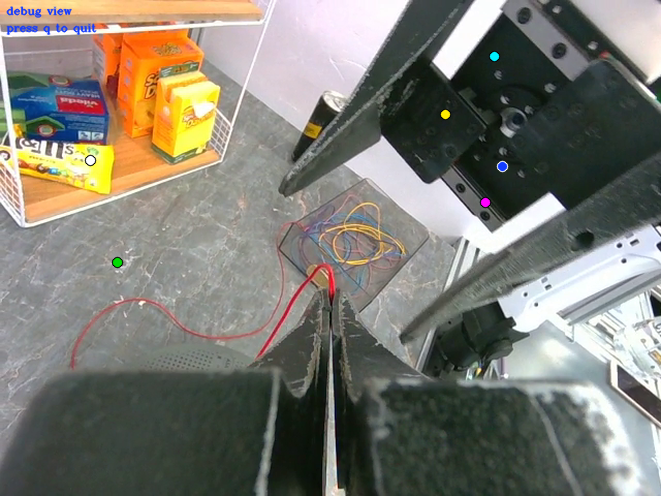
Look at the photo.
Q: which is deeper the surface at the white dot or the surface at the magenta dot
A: the surface at the white dot
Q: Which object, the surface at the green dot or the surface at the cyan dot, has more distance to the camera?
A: the surface at the green dot
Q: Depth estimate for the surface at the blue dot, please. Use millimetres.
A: about 203 mm
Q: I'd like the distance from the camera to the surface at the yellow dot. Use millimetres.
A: about 197 mm
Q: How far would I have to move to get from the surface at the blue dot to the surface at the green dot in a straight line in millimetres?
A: about 465 mm
